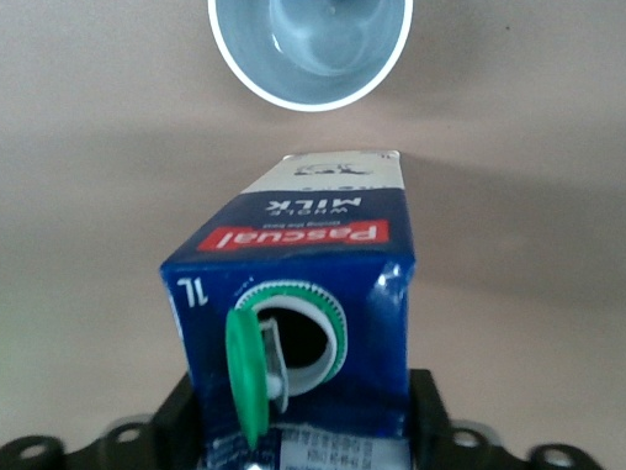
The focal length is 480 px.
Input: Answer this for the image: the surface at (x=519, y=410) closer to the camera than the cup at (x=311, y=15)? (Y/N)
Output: N
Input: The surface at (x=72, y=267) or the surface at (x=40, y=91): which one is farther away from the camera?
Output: the surface at (x=72, y=267)
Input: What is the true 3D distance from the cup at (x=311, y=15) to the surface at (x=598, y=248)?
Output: roughly 23.8 cm
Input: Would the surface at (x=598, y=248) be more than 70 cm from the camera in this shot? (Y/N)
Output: N
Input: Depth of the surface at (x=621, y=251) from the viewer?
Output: roughly 30.6 cm
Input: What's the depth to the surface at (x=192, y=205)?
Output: roughly 33.4 cm
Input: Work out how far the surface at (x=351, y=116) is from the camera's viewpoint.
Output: roughly 29.5 cm
